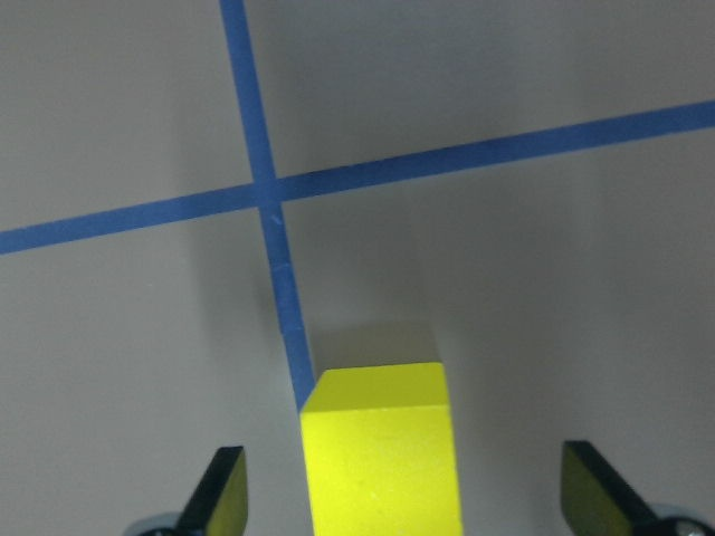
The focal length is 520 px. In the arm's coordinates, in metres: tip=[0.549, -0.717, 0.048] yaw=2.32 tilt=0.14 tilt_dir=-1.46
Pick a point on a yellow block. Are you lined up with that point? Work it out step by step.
Yellow block: pixel (380, 458)
Spot straight below the gripper: (401, 451)
Offset right in the image ≈ -0.007 m
Offset up in the image ≈ -0.003 m
Image right, in the arm's axes = (cos(yaw), sin(yaw)) = (cos(2.32), sin(2.32)) = (-0.681, 0.732)
Image up, in the arm's axes = (-sin(yaw), cos(yaw)) = (-0.732, -0.681)
Move = offset right · image right + offset up · image up = -0.007 · (-0.681, 0.732) + (-0.003) · (-0.732, -0.681) = (0.007, -0.003) m
New position = tip + move = (0.549, -0.717) + (0.007, -0.003) = (0.556, -0.720) m
Distance to move = √(0.007² + (-0.003)²) = 0.008 m
Lined up (within 0.02 m)? 0.008 < 0.02, so yes
